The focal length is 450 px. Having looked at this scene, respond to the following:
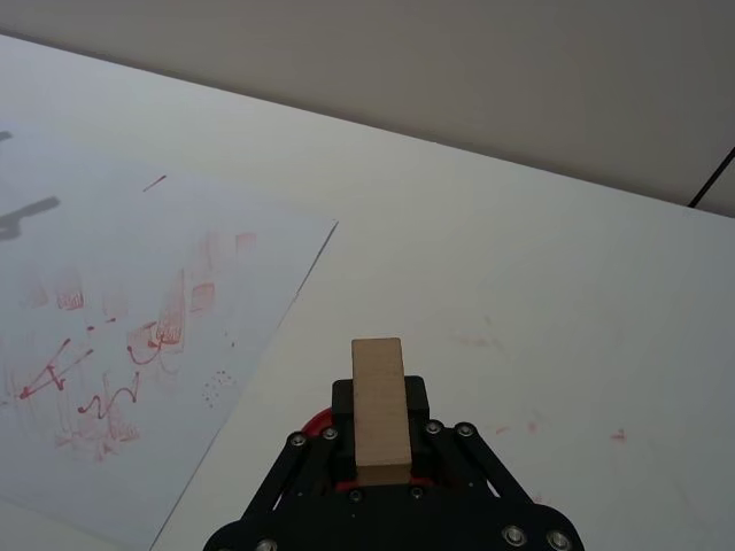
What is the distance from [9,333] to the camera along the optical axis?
0.231 m

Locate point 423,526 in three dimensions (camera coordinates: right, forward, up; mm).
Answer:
(12, 99, -56)

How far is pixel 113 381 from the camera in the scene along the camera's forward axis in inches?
8.63

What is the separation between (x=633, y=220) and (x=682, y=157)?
0.073 meters

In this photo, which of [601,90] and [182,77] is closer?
[601,90]

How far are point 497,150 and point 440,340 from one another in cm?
20.2

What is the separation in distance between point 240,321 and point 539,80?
273mm

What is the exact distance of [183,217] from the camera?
0.294 meters

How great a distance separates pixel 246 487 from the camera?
19.5cm

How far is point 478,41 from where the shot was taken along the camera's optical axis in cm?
32.3

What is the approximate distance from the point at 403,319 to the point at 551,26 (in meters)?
0.225

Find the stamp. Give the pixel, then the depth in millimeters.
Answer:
[379, 396], 147 millimeters

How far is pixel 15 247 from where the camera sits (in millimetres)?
267

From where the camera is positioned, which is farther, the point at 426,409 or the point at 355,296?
the point at 355,296

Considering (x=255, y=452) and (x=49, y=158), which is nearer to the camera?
(x=255, y=452)

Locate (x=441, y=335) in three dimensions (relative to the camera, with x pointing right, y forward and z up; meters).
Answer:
(0.040, 0.255, -0.034)

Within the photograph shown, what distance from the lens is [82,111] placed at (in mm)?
357

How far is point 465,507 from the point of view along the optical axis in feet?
0.342
